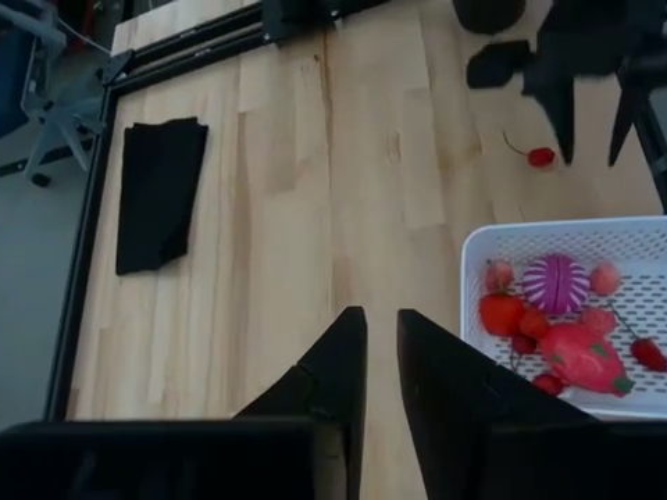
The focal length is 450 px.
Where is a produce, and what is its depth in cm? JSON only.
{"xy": [581, 356], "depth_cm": 36.7}
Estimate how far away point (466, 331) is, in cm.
37.8
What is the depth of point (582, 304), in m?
0.417
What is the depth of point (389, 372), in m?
0.465
